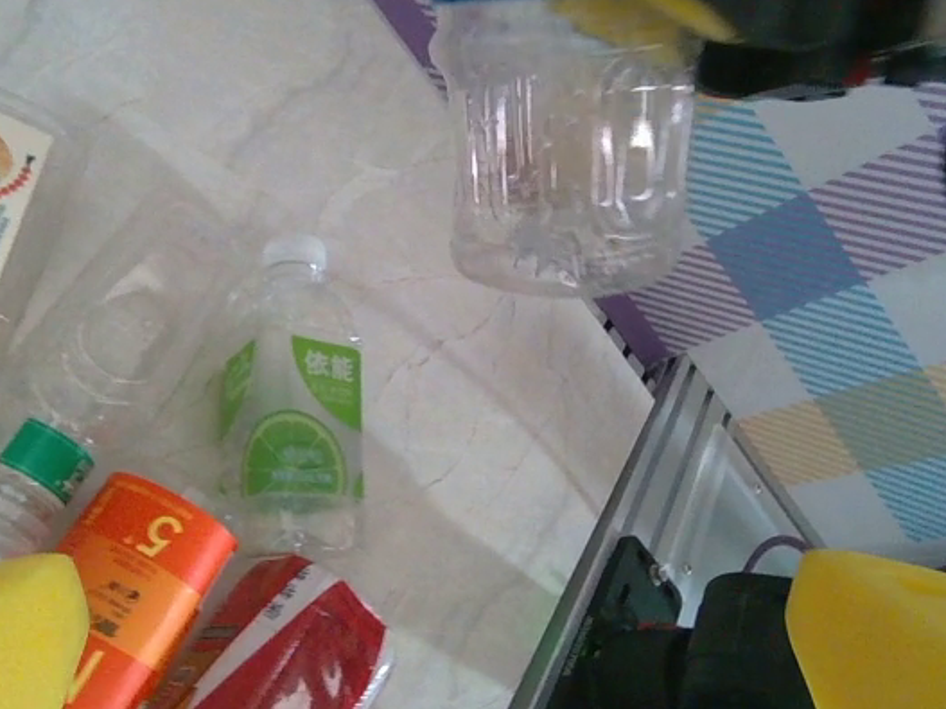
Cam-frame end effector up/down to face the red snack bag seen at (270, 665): Down
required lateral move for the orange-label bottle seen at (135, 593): Left
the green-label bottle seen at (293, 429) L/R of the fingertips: Left
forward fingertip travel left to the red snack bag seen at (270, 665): 108 mm
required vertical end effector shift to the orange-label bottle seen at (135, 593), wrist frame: Down 115 mm
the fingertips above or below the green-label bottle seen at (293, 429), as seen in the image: Below
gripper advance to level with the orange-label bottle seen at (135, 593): 107 mm
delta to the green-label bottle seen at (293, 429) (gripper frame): Left 59 mm / down 103 mm / forward 186 mm
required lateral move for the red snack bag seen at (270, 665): Left
